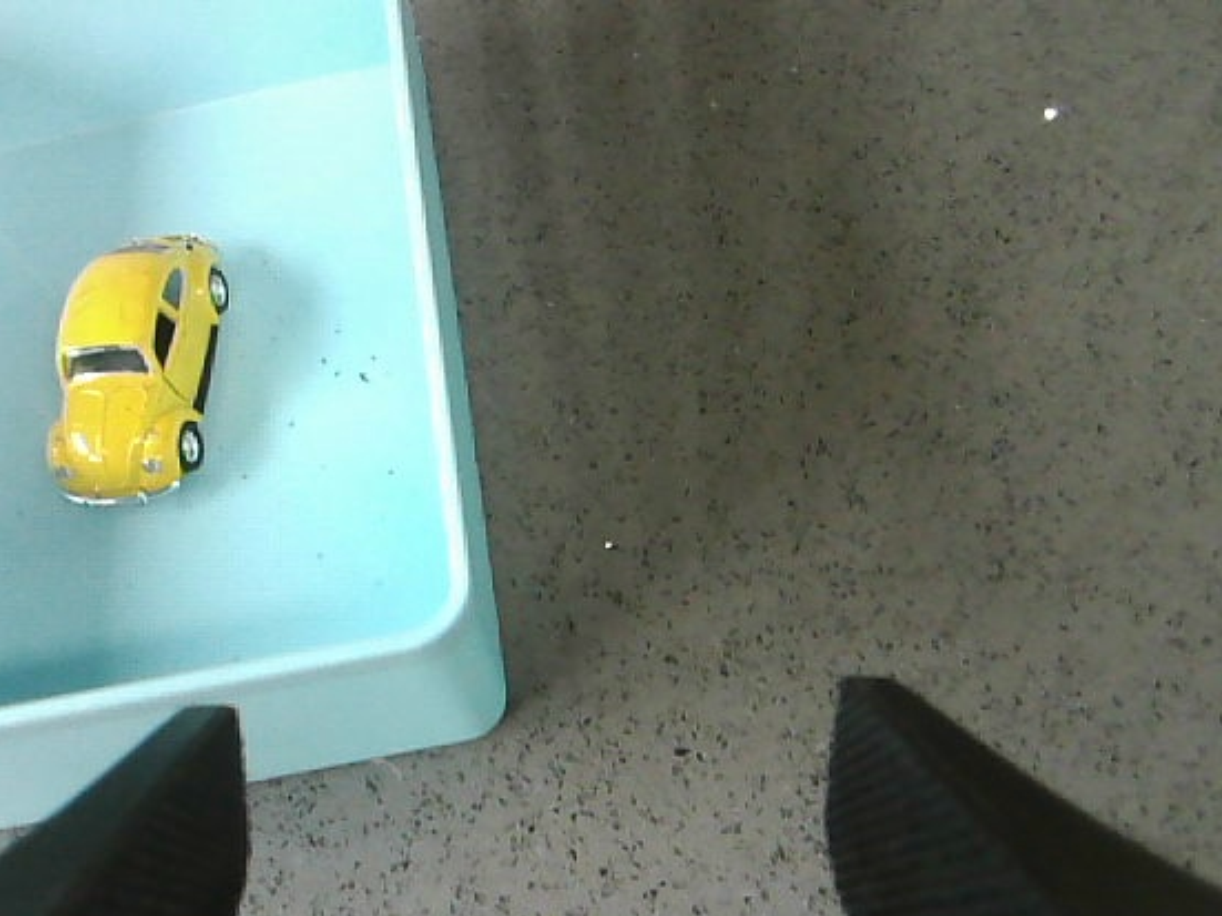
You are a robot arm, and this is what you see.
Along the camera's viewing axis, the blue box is 352 millimeters out.
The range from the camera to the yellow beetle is 369 millimeters.
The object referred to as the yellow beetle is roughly 97 millimeters long.
